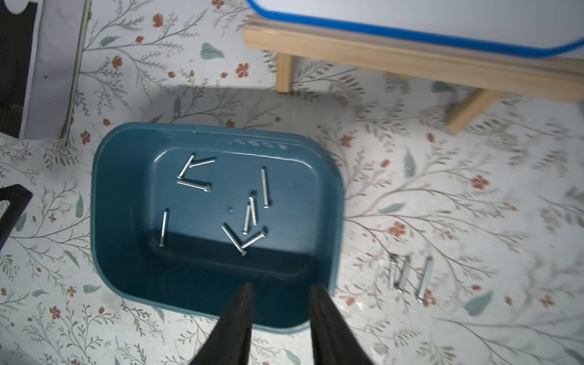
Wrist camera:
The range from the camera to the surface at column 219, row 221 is 25.5 centimetres.
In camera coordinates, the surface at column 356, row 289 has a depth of 23.5 centimetres.
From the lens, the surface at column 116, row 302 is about 28.5 centimetres away.
